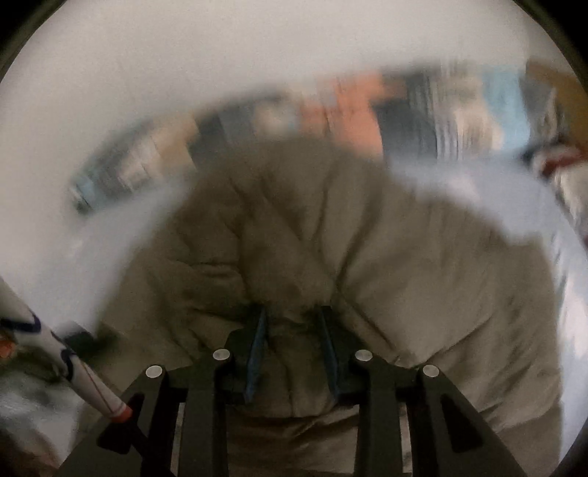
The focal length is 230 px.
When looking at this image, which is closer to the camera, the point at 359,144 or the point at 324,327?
the point at 324,327

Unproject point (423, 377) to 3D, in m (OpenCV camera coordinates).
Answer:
(0.047, 0.044, 0.060)

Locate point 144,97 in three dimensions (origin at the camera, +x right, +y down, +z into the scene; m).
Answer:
(-0.683, -0.735, 0.705)

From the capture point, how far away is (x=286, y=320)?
0.12 m

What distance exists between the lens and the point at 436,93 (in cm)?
35.6

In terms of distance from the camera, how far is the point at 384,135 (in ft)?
1.18

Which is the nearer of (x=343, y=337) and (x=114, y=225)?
(x=343, y=337)

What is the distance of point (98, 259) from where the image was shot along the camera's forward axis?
38.8 centimetres

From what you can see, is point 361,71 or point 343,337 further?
point 361,71

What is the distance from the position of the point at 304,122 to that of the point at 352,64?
526 mm

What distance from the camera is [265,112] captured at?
16.57 inches

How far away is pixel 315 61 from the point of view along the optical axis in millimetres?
618

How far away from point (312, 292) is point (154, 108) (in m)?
1.15

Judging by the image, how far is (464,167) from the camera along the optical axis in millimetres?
344

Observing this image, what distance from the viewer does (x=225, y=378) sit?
69mm

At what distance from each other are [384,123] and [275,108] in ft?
0.77

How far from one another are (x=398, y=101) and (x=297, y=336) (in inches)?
21.16

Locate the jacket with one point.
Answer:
[366,239]
